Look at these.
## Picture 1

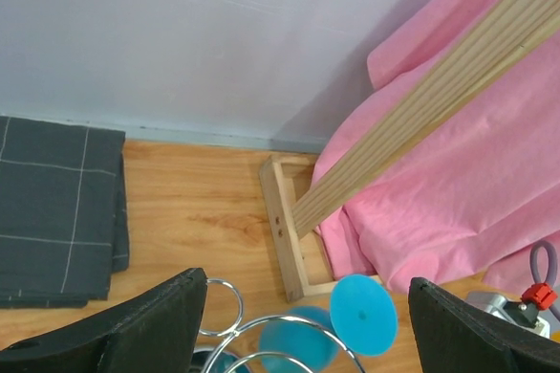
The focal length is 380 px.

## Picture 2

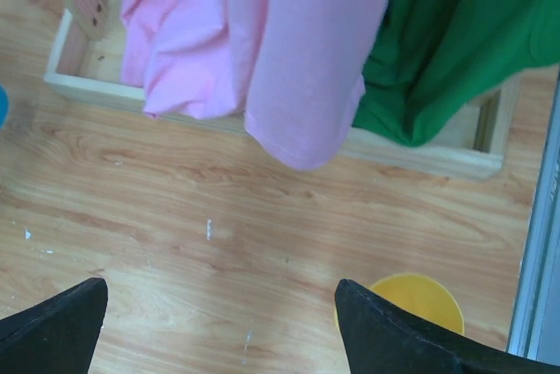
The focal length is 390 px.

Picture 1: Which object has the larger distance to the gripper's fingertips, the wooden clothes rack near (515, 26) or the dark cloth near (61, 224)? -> dark cloth
